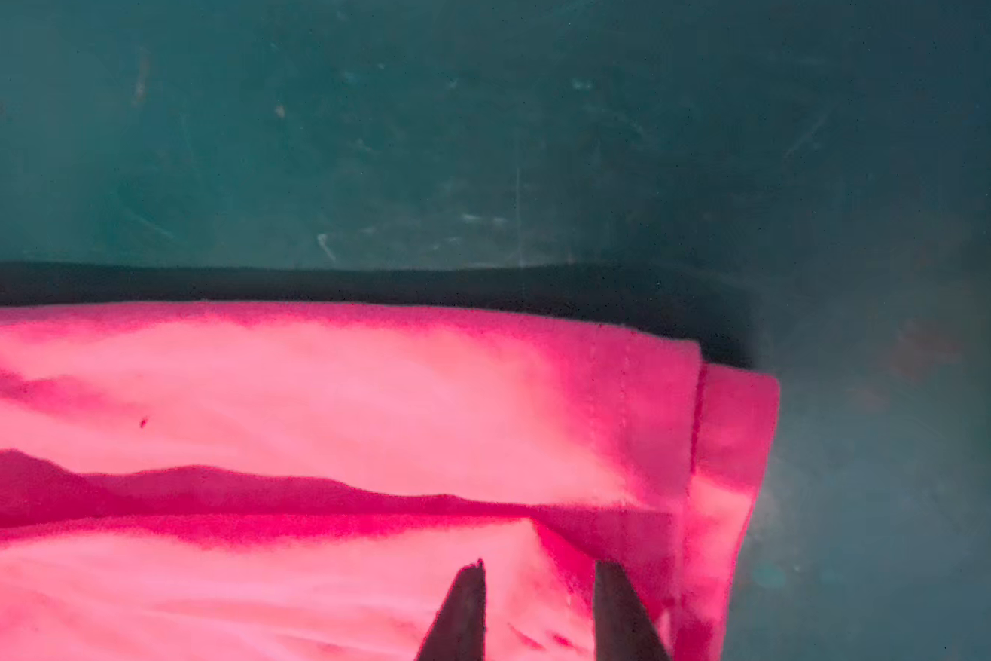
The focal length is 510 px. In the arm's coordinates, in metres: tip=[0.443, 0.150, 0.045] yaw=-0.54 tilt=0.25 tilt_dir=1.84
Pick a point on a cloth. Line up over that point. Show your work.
Cloth: at (149, 517)
Spot straight below the gripper: (536, 538)
Gap right in the image ~ -0.102 m
Gap up in the image ~ -0.010 m, ignoring height (the point only appears above the landing spot because of the viewpoint)
Image right, in the arm's axes = (cos(yaw), sin(yaw)) = (cos(-0.54), sin(-0.54)) = (0.858, -0.514)
Image up, in the arm's axes = (-sin(yaw), cos(yaw)) = (0.514, 0.858)
Move = gap right * image right + gap up * image up = -0.102 * (0.858, -0.514) + (-0.010) * (0.514, 0.858) = (-0.093, 0.044) m
Goal = tip + move = (0.443, 0.150) + (-0.093, 0.044) = (0.350, 0.194) m
Distance to move = sqrt((-0.093)**2 + 0.044**2) = 0.103 m
Lined up to begin with (within 0.02 m)? 0.103 >= 0.02, so no
